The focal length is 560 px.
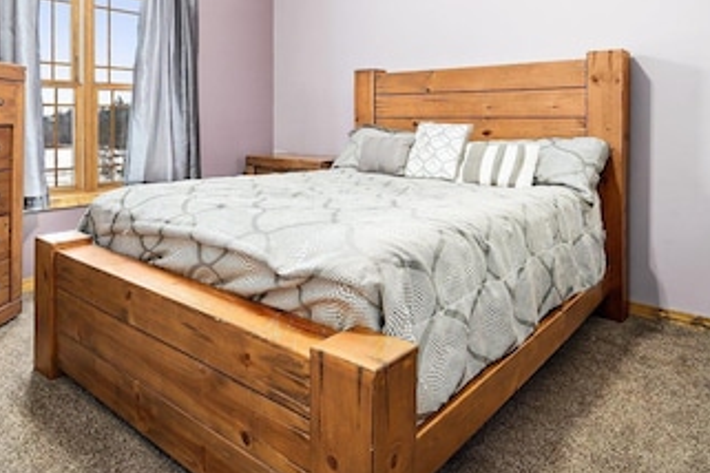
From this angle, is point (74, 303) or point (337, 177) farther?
point (337, 177)

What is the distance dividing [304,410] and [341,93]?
319cm

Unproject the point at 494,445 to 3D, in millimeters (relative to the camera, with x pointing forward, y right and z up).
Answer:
(1836, 402, -607)

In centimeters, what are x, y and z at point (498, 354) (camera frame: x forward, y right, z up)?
(165, 38, -31)

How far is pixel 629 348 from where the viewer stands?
8.63 ft

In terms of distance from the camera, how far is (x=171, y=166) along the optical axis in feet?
11.9

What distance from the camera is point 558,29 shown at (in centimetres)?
304

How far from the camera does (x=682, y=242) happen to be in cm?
290

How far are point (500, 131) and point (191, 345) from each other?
2.27 m

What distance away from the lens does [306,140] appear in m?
4.33

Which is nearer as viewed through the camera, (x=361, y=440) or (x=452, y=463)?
(x=361, y=440)

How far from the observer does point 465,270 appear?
5.06 feet

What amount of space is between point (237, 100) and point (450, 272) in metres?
3.20

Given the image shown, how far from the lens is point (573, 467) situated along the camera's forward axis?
1.74 meters

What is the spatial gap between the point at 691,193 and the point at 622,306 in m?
0.63

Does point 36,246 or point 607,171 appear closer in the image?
point 36,246

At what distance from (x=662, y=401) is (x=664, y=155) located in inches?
50.9

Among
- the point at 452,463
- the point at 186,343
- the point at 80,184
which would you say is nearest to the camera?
the point at 186,343

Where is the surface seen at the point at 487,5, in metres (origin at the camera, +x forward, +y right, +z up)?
(3.26, 0.78, 1.40)

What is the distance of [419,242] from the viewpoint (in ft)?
4.67

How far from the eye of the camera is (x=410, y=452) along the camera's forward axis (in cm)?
120

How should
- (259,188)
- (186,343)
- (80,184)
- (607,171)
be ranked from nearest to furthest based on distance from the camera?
1. (186,343)
2. (259,188)
3. (607,171)
4. (80,184)

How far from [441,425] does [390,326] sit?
0.92 ft
